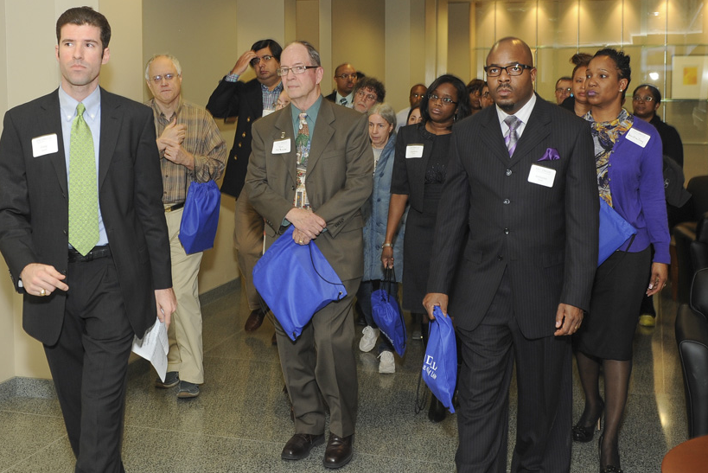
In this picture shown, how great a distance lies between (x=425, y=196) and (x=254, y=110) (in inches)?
76.0

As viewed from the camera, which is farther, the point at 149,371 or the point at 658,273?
the point at 149,371

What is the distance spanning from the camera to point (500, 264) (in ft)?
9.99

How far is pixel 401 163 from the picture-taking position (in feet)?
15.5

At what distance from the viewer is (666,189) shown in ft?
14.1

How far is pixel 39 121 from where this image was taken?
9.08ft

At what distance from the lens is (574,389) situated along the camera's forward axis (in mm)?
5013

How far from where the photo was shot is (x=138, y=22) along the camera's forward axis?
16.3 feet

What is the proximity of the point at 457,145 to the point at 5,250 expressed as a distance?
67.4 inches

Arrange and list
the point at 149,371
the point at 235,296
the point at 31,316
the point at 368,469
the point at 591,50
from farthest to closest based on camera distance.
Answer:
the point at 591,50 → the point at 235,296 → the point at 149,371 → the point at 368,469 → the point at 31,316

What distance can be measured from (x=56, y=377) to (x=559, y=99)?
5656mm

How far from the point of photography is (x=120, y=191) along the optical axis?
282 centimetres

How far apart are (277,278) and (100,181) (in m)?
1.16

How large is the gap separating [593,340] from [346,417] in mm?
1238

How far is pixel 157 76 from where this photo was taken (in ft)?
15.7

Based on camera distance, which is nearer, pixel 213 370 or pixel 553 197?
pixel 553 197

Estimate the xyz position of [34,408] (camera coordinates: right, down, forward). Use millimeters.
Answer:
(-1828, 983, 4535)

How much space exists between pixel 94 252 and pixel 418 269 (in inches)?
93.7

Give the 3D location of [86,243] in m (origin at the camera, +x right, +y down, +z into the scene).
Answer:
(-0.93, 0.02, 2.76)

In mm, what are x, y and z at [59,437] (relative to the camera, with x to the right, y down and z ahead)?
(-1534, 1044, 4129)

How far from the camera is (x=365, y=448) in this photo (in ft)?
13.3

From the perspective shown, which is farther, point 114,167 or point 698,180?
point 698,180

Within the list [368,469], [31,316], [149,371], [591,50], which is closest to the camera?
[31,316]
